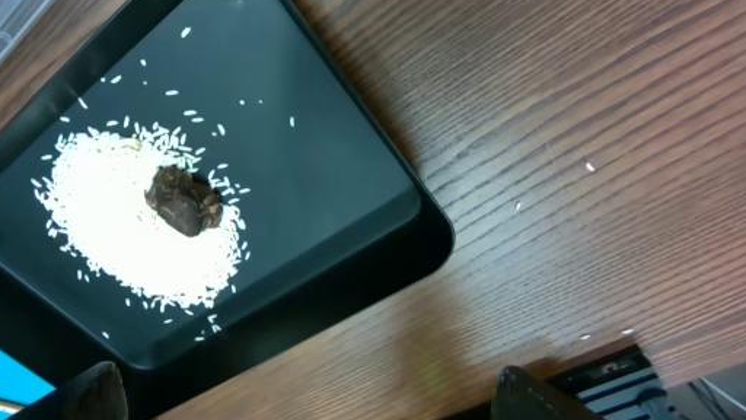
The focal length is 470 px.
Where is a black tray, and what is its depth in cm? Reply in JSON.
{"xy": [311, 146], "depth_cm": 25.7}
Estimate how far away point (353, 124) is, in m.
0.249
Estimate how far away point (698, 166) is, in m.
0.253
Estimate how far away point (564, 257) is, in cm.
28.8
